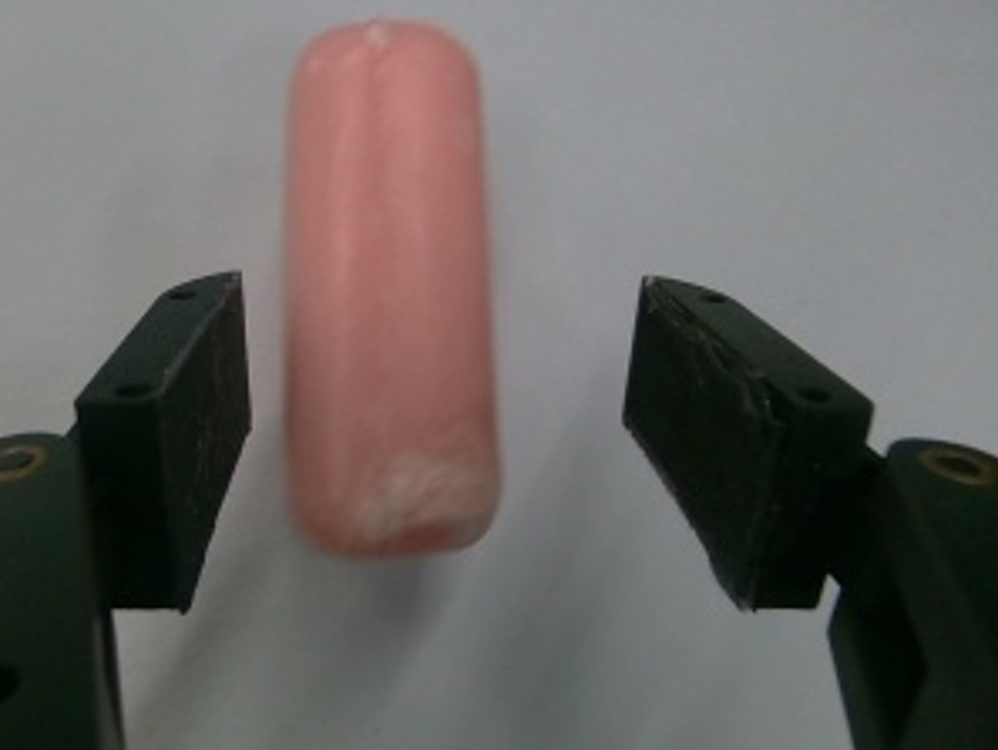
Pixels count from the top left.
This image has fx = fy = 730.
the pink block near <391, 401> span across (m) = 0.03
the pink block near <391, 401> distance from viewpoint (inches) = 4
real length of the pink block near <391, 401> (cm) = 7
